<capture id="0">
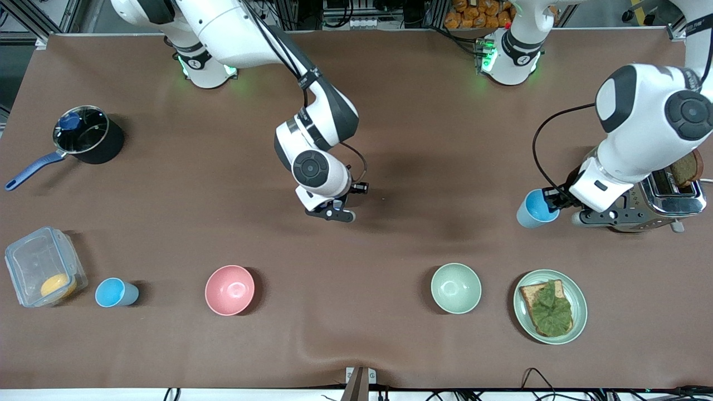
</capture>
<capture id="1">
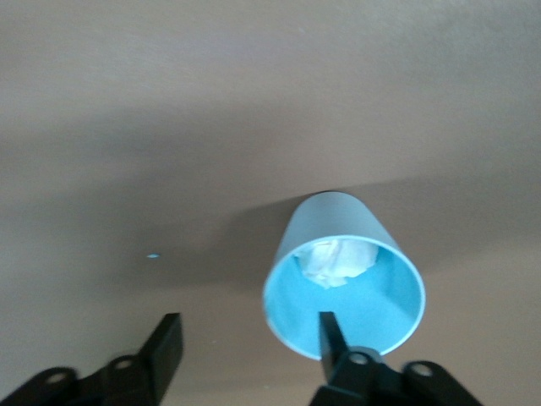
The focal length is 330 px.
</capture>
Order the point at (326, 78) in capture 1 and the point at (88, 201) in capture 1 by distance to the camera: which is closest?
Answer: point at (326, 78) in capture 1
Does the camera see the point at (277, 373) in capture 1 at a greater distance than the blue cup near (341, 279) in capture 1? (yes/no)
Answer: Yes
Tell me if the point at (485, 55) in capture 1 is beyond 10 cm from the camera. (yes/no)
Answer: Yes
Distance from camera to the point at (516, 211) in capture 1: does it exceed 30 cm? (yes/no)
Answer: No
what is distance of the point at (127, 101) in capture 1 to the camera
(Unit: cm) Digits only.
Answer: 20.9
